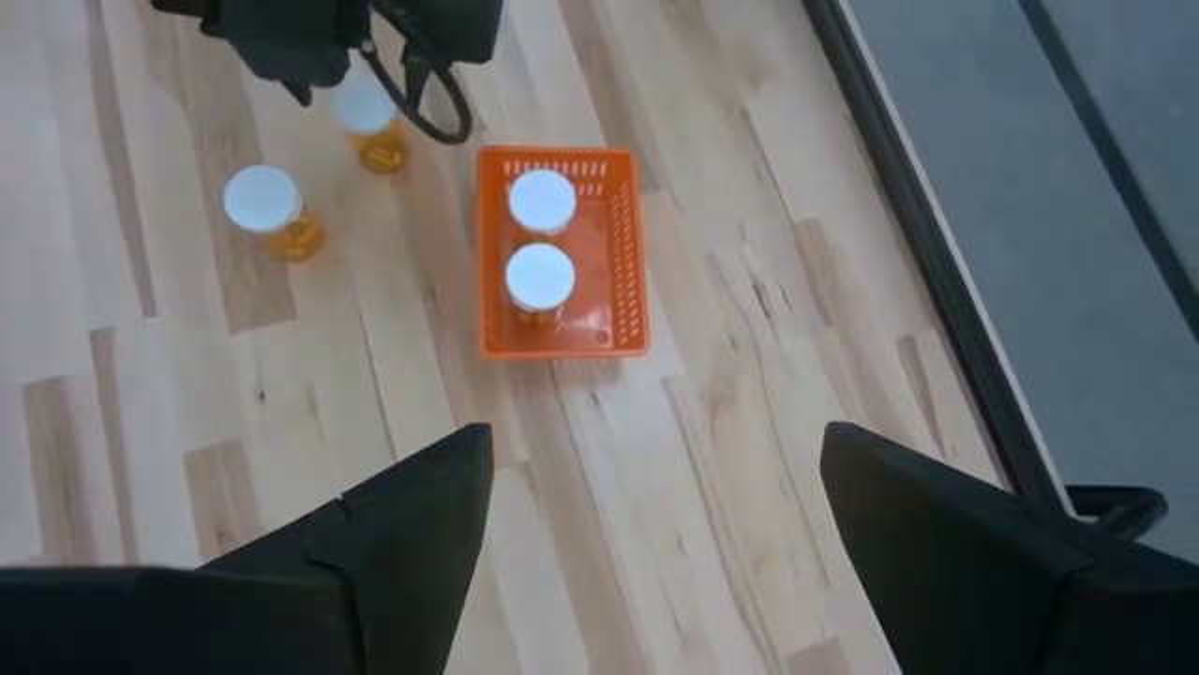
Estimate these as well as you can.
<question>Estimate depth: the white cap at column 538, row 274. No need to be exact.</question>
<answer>~40 cm</answer>
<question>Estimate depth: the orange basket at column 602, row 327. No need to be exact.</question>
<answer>~46 cm</answer>
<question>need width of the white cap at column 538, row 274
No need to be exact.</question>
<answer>~4 cm</answer>
